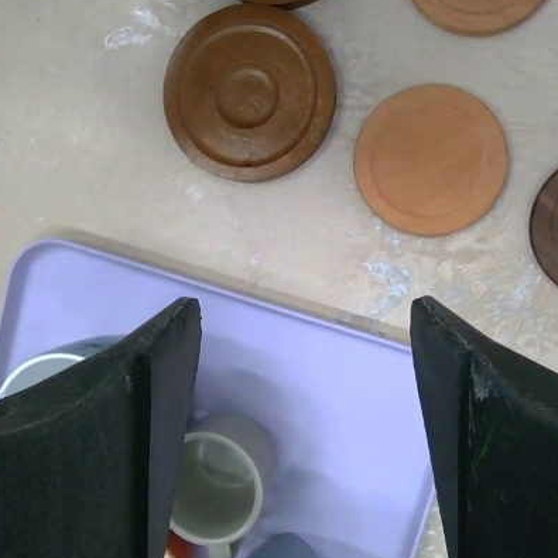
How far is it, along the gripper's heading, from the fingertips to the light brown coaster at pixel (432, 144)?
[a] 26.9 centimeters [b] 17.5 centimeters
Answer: b
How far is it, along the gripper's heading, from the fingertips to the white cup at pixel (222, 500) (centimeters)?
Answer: 1.3 centimeters
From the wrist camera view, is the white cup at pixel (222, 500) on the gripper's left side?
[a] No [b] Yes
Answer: b
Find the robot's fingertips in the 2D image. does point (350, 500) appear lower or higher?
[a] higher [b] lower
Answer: b
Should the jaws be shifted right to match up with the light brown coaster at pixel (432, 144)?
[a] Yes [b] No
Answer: a
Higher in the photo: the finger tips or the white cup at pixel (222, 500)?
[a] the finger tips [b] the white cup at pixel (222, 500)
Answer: a
